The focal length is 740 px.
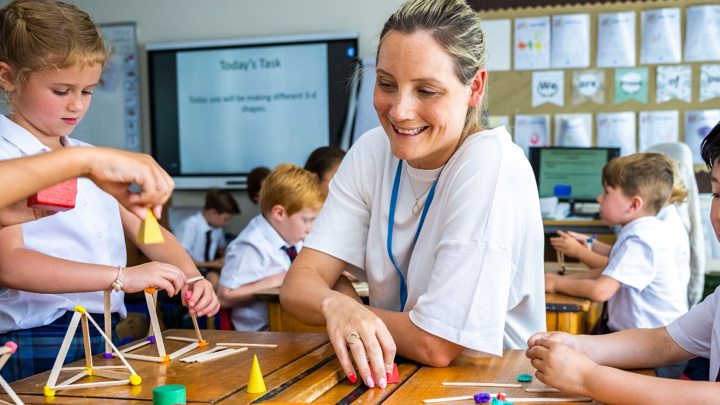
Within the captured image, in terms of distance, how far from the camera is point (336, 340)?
138 cm

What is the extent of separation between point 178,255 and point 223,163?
4.11m

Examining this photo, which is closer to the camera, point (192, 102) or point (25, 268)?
point (25, 268)

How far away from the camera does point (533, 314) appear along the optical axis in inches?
65.5

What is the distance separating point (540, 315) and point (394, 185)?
1.48 ft

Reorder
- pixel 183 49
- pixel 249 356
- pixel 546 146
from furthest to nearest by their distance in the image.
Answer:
pixel 183 49 > pixel 546 146 > pixel 249 356

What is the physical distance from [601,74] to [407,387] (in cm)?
428

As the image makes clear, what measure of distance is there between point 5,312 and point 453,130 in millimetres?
1138

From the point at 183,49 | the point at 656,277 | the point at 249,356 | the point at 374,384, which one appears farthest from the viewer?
the point at 183,49

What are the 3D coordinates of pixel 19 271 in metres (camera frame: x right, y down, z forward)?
(-0.72, 0.15, 1.64)

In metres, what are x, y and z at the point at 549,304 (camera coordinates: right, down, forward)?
(0.62, 0.33, 2.38)

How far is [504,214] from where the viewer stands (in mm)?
1467

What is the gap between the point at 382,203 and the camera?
68.8 inches

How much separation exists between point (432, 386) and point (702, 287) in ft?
11.0

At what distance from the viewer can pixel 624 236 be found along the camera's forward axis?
284cm

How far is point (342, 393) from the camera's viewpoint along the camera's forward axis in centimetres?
130

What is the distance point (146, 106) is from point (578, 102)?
346 centimetres

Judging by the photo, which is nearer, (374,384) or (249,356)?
(374,384)

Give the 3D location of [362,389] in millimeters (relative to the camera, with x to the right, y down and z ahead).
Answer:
(6, 332, 1327)

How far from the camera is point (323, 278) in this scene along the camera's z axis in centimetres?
178

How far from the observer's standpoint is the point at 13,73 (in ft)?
5.94

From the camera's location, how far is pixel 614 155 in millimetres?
4686

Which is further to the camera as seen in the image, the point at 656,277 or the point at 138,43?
the point at 138,43
